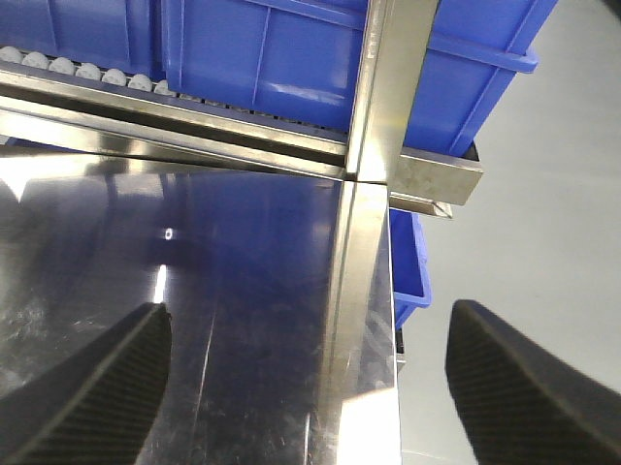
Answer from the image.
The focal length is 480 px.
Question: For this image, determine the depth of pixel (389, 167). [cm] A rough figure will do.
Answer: Approximately 61 centimeters

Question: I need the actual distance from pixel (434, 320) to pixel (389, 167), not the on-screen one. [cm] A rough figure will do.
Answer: Approximately 82 centimeters

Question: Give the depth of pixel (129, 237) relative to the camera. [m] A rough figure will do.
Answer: Approximately 0.52 meters

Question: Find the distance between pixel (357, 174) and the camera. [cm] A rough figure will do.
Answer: Approximately 63 centimeters

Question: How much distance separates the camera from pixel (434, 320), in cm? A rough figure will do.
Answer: Approximately 131 centimeters

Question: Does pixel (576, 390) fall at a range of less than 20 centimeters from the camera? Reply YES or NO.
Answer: YES

